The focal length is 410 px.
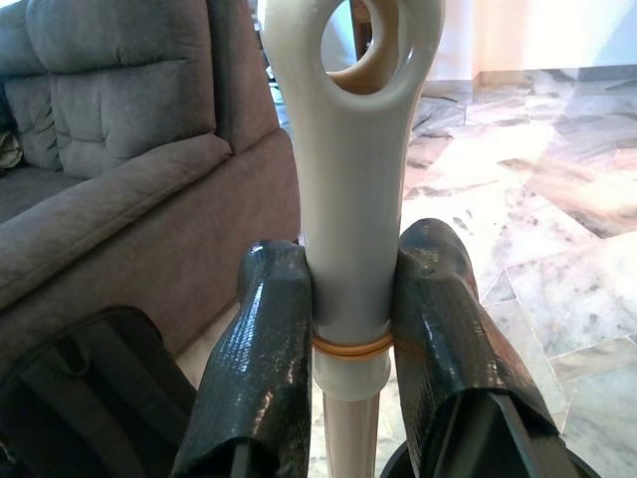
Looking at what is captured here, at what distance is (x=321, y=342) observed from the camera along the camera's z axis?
9.7 centimetres

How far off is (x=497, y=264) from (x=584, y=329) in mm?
290

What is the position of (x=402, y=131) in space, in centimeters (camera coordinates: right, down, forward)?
(1.4, -1.8, 6.9)

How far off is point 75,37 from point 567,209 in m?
1.513

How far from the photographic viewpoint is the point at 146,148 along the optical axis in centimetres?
97.9

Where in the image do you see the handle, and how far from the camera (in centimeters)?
(353, 198), 7.3 centimeters

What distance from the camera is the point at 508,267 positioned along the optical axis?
45.35 inches

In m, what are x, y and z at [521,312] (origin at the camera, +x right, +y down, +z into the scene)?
(0.506, 0.190, 1.017)

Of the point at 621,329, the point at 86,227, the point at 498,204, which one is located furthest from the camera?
the point at 498,204

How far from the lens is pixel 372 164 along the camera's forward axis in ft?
0.229

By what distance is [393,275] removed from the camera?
0.292 feet

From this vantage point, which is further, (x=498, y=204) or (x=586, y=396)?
(x=498, y=204)

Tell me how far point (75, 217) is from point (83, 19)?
0.522 metres

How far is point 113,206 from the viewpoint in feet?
2.705

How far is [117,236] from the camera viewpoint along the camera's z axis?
2.722ft

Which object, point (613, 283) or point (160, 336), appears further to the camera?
point (613, 283)

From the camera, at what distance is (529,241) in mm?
1220

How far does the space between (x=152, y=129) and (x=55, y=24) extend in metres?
0.448
